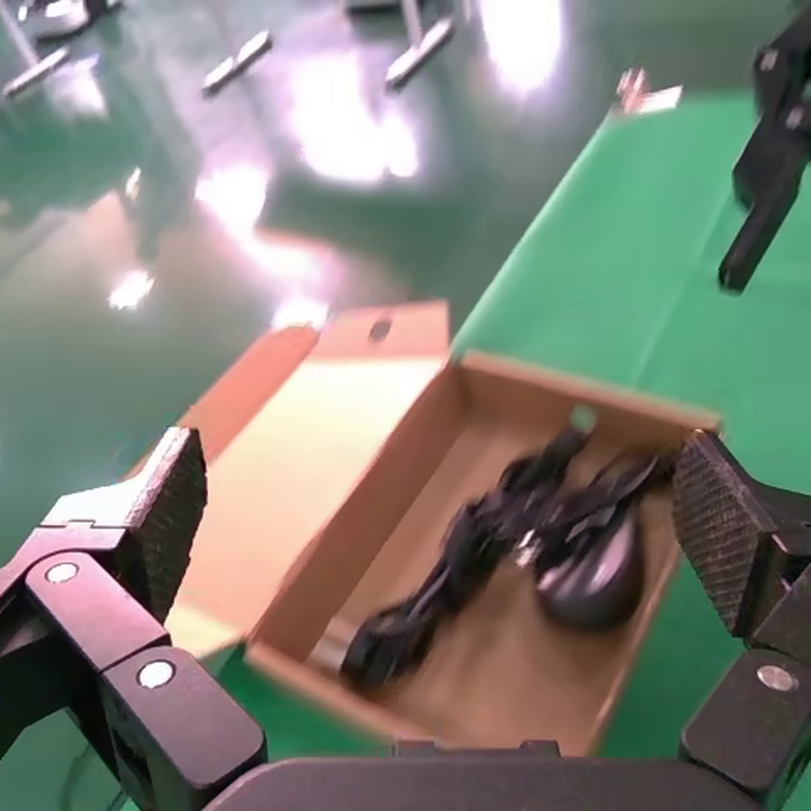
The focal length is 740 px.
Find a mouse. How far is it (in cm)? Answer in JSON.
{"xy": [590, 587], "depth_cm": 39.4}
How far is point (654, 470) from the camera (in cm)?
44.4
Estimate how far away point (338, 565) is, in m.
0.44
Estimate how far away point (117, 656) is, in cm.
9.0
